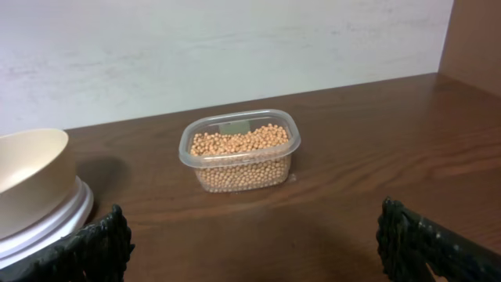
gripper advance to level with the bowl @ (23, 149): 9.6 in
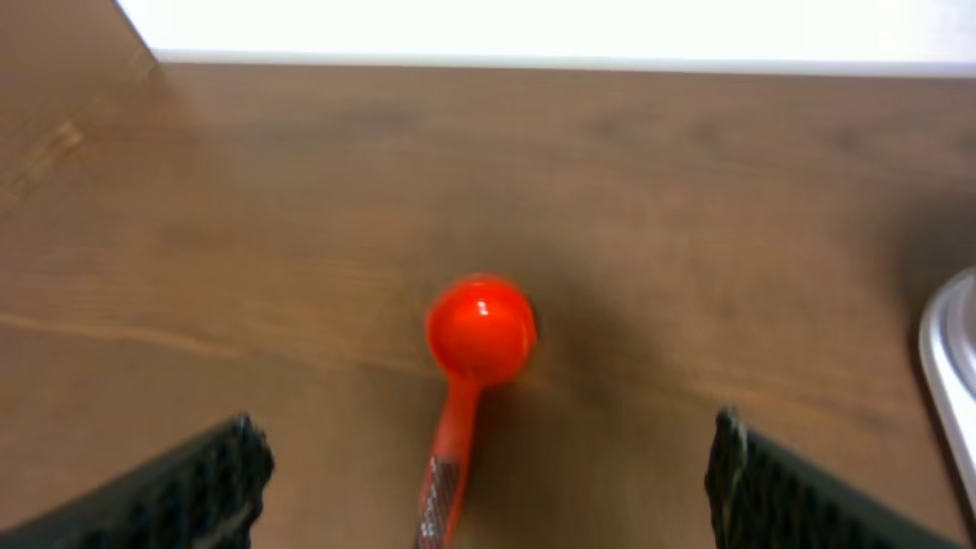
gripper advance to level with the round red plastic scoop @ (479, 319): 7.7 in
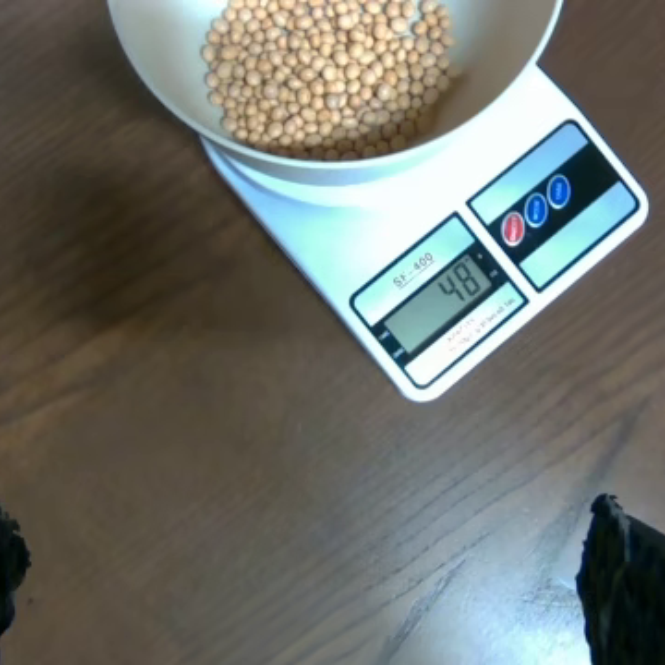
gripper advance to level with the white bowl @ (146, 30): 7.6 in
